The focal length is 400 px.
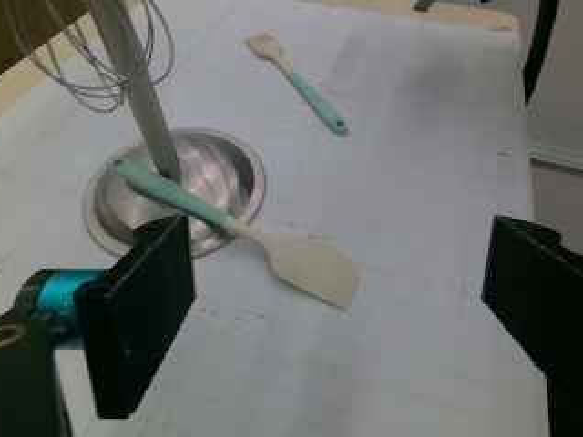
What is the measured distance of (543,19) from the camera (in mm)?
462

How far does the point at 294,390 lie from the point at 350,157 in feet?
0.674

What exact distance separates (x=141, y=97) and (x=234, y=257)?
0.410 feet

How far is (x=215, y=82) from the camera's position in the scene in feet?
1.407

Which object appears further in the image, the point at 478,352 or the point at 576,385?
the point at 478,352

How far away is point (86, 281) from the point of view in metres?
0.074

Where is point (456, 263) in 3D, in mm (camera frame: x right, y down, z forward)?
(121, 33, 286)

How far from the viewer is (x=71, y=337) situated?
0.072m

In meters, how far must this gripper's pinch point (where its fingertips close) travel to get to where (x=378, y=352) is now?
0.159

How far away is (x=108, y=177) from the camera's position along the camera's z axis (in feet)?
1.100

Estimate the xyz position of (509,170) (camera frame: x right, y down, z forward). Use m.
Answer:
(0.193, -0.043, 0.345)

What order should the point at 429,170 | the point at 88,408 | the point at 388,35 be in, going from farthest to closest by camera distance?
1. the point at 388,35
2. the point at 429,170
3. the point at 88,408

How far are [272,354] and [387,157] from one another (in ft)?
0.664

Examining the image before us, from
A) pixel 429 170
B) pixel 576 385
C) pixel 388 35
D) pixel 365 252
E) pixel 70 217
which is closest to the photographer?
pixel 576 385

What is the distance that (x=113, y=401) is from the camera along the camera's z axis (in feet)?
0.230

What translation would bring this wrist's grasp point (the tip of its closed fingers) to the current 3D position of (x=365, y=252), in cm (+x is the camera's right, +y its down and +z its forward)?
(4.2, 1.8, 17.9)

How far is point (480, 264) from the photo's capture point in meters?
0.285

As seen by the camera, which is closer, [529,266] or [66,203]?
[529,266]

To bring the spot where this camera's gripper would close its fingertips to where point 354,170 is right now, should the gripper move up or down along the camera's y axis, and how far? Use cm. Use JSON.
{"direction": "up", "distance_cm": 5.0}

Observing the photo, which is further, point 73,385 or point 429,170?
point 429,170

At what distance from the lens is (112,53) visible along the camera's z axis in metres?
0.233

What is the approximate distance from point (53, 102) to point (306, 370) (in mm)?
371

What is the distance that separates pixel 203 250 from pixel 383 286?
0.435ft

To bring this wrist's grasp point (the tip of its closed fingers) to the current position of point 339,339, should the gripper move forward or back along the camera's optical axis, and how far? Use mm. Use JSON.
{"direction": "forward", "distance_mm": 139}

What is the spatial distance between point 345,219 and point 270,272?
0.074m

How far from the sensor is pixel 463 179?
33.8cm

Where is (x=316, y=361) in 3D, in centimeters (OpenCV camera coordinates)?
(1.5, 8.8, 24.4)
